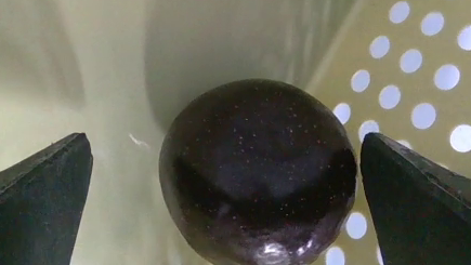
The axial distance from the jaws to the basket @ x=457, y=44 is 26 millimetres.
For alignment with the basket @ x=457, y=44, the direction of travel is right.
